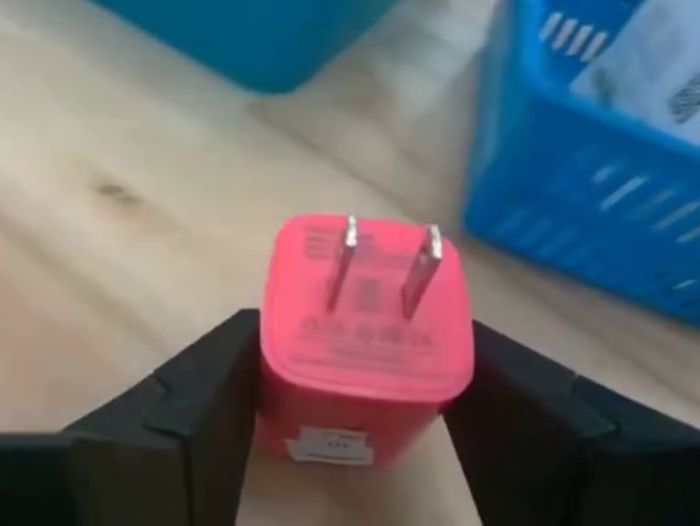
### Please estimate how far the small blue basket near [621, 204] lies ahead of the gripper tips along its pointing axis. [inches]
1.0 inches

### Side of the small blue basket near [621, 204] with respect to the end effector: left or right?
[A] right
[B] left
[A] right

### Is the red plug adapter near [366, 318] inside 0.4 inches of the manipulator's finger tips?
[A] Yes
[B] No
[B] No

